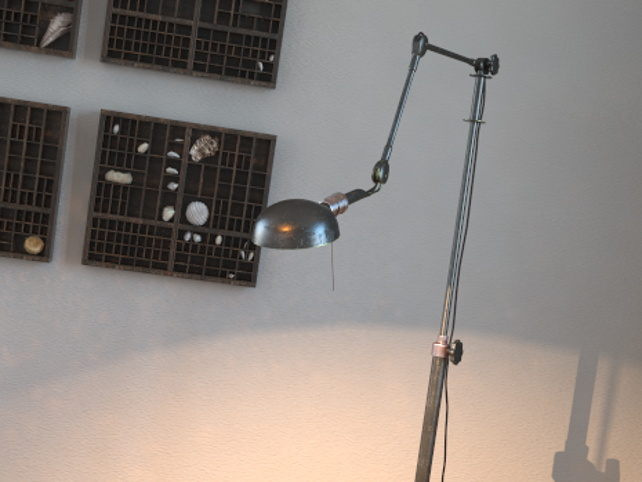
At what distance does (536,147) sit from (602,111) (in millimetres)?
216

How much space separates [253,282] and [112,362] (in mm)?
443

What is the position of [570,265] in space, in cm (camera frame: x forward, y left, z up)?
(346, -71, -7)

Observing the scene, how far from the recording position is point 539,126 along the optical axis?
3437 mm

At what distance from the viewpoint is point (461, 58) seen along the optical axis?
253cm

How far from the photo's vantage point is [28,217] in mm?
3283

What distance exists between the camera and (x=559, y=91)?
3442mm

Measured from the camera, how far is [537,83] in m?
3.44

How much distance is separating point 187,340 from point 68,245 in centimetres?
41

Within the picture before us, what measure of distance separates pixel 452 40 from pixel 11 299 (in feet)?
4.57

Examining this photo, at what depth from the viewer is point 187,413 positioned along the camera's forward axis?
11.0ft

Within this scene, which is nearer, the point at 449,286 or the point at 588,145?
the point at 449,286

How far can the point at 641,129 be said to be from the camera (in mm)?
3469

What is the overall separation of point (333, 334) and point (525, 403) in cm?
59

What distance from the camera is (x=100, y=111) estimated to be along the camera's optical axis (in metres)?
3.31

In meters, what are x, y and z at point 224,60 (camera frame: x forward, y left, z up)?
(3.28, 0.26, 0.48)

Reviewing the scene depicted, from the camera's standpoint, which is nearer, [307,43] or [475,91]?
[475,91]

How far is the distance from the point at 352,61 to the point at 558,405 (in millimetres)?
1129

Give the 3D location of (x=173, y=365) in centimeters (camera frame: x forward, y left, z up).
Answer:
(335, 40, -34)

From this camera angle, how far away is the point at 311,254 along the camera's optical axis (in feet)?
11.1
